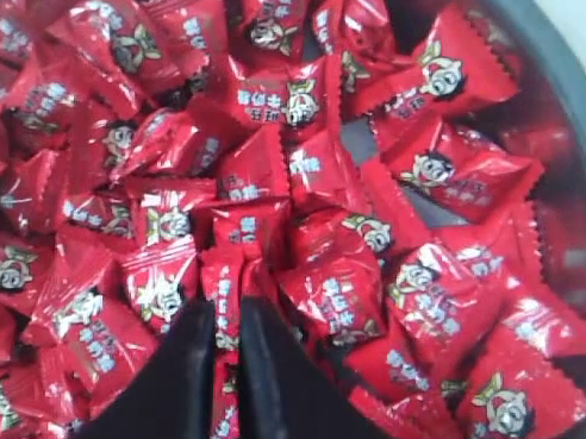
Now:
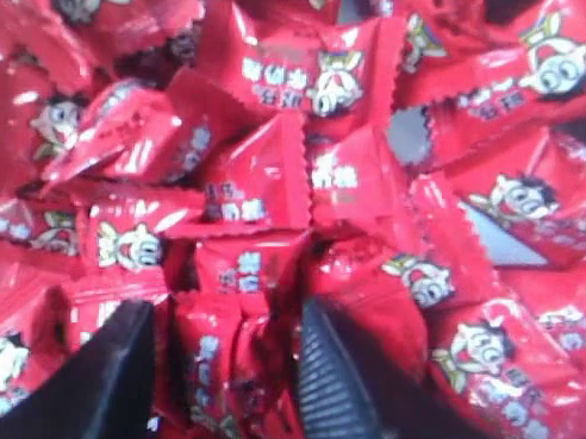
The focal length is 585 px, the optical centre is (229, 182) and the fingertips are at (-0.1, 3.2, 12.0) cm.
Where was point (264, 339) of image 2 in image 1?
[261, 276]
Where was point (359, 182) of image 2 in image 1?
[321, 167]
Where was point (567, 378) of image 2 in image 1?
[473, 288]
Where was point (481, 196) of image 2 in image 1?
[407, 172]
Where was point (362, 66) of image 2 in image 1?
[316, 89]
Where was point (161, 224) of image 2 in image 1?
[188, 205]
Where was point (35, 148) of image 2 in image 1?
[104, 158]
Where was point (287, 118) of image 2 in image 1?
[269, 127]
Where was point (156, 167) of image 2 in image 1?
[183, 163]
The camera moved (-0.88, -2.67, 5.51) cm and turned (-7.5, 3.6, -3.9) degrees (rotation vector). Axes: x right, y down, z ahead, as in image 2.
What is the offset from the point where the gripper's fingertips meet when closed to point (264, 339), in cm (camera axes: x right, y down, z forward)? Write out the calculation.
In image 1: (261, 276)
Lens distortion: small
With the camera's turn undone = (261, 276) rotated by (7.5, -3.6, 3.9) degrees = (220, 199)
Disparity in y = 199 - 339 = -140 px
Pixels from centre = 199 - 182 = 17 px
Depth = (focal length * move down - pixels from centre * move ahead) / disparity = (585 * (-2.67) - 17 * 5.51) / (-140) = (-1561.95 - 93.67) / (-140) = -1655.62 / (-140) = 11.8 cm
Right of the camera = (x - centre x) * depth / focal length = (264 - 229) * 11.8 / 585 = 0.7 cm
Down from the camera = (y - centre y) * depth / focal length = (339 - 182) * 11.8 / 585 = 3.2 cm
Offset = (right, down, depth) - fingertips = (0.7, 3.2, 11.8) - (-0.1, 3.2, 12.0) = (0.8, 0.0, -0.2) cm
Is that point where the fingertips would close? yes
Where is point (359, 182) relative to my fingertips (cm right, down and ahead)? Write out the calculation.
In image 1: (321, 167)
Lens distortion: small
With the camera's turn undone = (321, 167) rotated by (7.5, -3.6, 3.9) degrees = (288, 95)
Disparity in y = 95 - 182 = -87 px
Pixels from centre = 95 - 182 = -87 px
Depth = (focal length * move down - pixels from centre * move ahead) / disparity = (585 * (-2.67) - (-87) * 5.51) / (-87) = (-1561.95 - (-479.37)) / (-87) = -1082.58 / (-87) = 12.4 cm
Right of the camera = (x - centre x) * depth / focal length = (359 - 229) * 12.4 / 585 = 2.8 cm
Down from the camera = (y - centre y) * depth / focal length = (182 - 182) * 12.4 / 585 = 0.0 cm
Offset = (right, down, depth) - fingertips = (2.8, 0.0, 12.4) - (-0.1, 3.2, 12.0) = (2.9, -3.2, 0.4) cm
Is that point where the fingertips would close? no
